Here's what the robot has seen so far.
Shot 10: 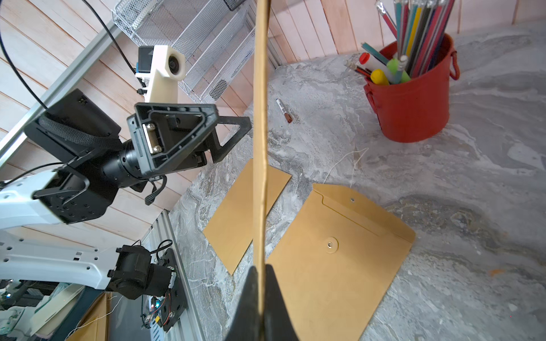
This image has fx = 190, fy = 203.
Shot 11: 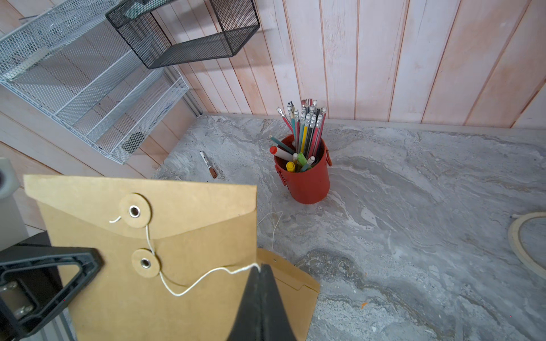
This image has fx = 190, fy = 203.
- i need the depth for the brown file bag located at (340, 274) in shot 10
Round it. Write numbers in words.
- Eleven inches.
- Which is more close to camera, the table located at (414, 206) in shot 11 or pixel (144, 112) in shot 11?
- The table located at (414, 206) in shot 11.
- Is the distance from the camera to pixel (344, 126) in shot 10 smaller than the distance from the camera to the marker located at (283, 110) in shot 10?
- Yes.
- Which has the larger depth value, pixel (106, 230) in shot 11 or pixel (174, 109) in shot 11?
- Pixel (174, 109) in shot 11.
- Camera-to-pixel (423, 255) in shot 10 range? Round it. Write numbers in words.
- Nine inches.
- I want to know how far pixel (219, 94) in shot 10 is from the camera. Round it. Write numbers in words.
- Twenty-five inches.
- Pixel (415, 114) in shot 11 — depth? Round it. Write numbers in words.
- Seventeen inches.
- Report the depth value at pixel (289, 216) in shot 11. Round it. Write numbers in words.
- Seventeen inches.
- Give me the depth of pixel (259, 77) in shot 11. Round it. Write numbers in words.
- Twenty-three inches.
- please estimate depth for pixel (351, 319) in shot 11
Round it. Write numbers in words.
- Twelve inches.
